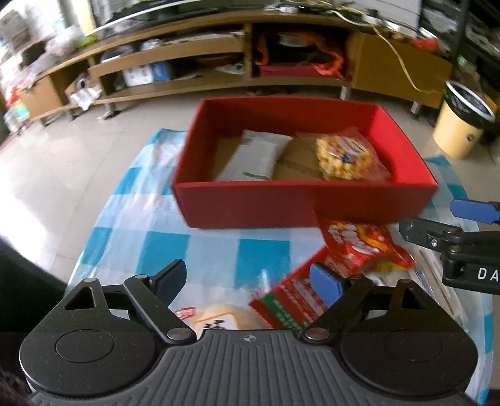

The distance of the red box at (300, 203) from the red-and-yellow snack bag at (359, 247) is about 7.1 centimetres.
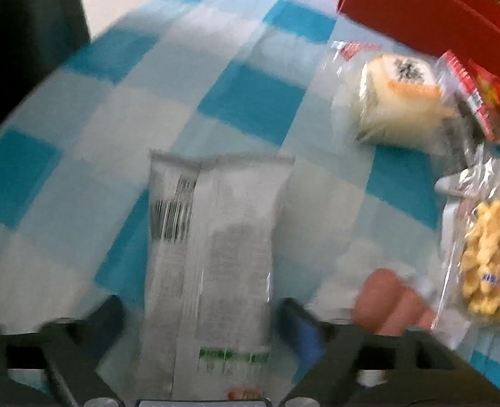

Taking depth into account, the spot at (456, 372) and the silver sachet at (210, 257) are 10.9 centimetres apart.
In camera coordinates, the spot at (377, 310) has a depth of 15.6 centimetres.
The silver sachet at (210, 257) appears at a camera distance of 14.8 centimetres.
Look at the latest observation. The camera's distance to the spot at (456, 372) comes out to 6.5 centimetres.
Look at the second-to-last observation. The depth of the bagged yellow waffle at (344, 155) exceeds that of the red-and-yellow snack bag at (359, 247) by 7.0 centimetres.
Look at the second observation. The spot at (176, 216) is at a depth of 15.3 centimetres.
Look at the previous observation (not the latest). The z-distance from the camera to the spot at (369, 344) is 5.0 centimetres.
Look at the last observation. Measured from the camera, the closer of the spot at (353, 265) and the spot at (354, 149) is the spot at (353, 265).
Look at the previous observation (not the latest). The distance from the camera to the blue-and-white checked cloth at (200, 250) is 24.4 centimetres.
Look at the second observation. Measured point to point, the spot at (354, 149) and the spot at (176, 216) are 11.9 centimetres apart.
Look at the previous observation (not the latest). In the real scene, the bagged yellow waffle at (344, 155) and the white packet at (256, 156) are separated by 11.2 centimetres, point to point.
